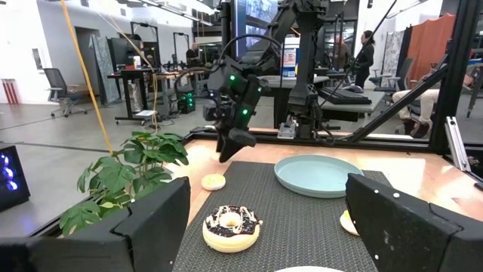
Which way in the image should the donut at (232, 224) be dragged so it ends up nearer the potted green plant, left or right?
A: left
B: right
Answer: A
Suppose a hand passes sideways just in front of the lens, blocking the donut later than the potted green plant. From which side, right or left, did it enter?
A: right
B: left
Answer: B
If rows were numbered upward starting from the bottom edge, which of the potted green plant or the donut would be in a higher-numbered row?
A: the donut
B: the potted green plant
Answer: B
